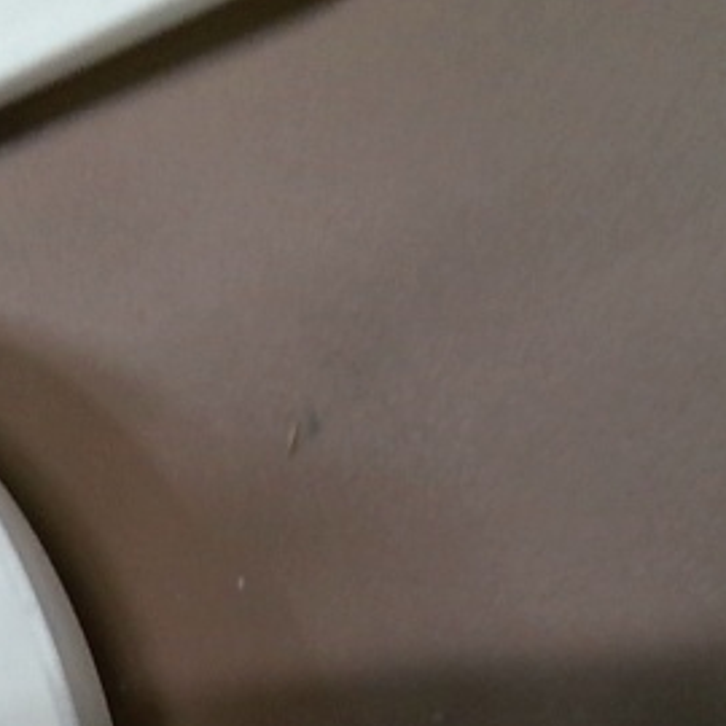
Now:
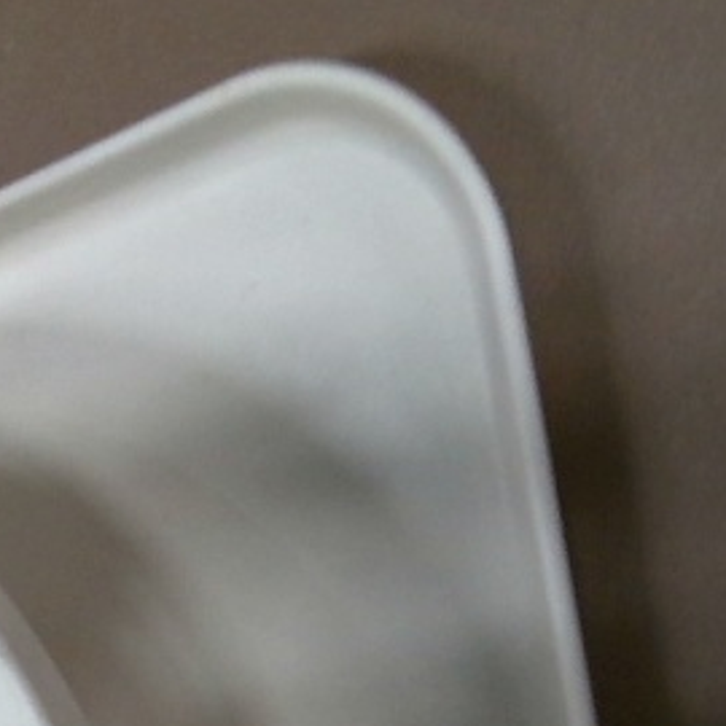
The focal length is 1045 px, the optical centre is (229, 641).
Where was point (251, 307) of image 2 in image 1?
out of view
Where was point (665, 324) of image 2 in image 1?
out of view
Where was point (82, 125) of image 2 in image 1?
out of view
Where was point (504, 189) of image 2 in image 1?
out of view
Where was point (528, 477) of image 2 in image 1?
out of view
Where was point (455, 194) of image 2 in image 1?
out of view
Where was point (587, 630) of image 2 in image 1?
out of view
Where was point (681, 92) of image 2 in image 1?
out of view
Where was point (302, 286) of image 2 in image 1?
out of view
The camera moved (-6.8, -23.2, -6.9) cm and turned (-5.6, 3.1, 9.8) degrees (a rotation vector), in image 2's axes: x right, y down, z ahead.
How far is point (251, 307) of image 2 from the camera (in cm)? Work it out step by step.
Same point in image 1: out of view, so can't triangulate
Estimated depth ≈ 18.0 cm
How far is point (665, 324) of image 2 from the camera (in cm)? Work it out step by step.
Same point in image 1: out of view, so can't triangulate
Estimated depth ≈ 14.9 cm
